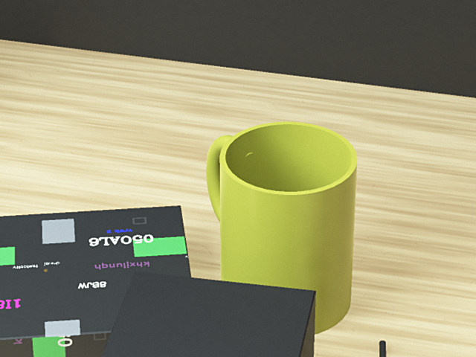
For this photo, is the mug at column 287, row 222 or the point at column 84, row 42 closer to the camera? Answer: mug at column 287, row 222
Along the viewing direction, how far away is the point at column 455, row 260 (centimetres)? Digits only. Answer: 109
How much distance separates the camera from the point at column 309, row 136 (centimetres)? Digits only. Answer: 104
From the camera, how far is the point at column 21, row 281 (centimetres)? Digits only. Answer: 103
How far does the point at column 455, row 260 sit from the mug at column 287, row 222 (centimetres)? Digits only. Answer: 16
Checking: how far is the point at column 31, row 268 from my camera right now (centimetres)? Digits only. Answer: 104
